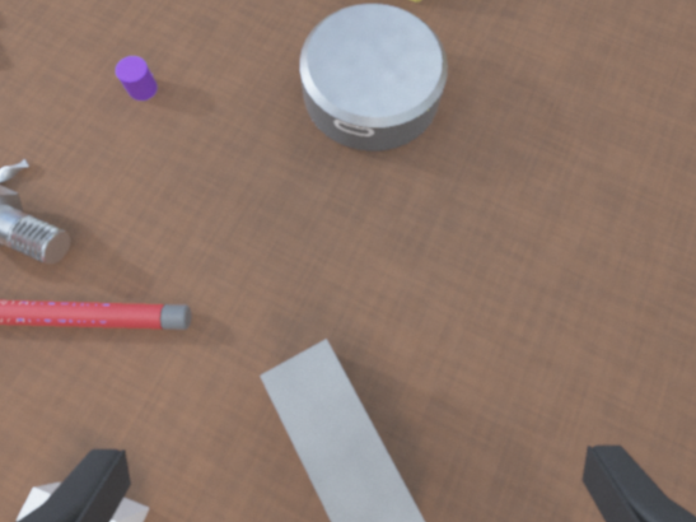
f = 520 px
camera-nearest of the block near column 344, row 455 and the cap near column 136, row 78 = the block
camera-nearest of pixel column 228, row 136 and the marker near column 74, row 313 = the marker near column 74, row 313
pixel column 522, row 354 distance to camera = 0.281 m
